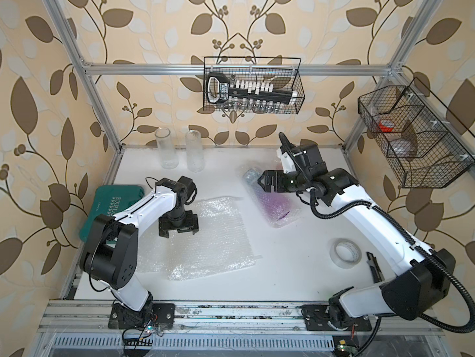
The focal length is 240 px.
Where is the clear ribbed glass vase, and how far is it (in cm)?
(196, 159), 109.2 cm
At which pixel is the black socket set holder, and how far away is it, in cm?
(219, 87), 85.4 cm
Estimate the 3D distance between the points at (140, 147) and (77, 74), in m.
0.428
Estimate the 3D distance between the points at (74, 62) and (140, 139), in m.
0.437
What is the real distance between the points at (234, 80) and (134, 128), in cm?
60.1
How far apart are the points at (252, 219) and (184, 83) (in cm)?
62.3
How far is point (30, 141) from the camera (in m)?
0.707
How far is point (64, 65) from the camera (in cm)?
87.5
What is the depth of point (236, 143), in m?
1.254
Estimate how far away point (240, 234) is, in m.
0.932
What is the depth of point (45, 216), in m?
0.752
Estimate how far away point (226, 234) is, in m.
0.926
